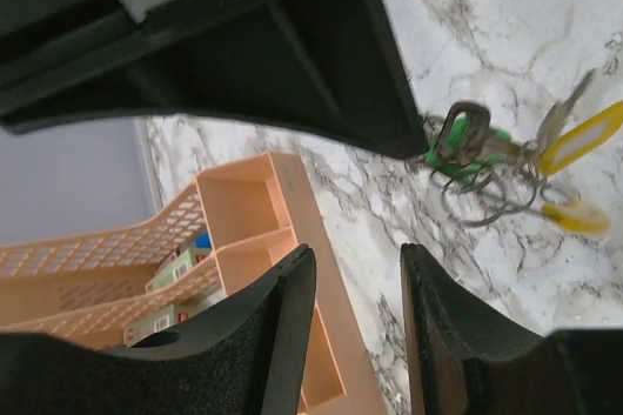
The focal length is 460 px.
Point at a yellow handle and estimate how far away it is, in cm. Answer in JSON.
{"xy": [581, 218], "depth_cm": 31.9}
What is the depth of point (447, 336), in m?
0.07
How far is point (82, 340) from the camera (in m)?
0.54
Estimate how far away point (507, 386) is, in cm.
4.4
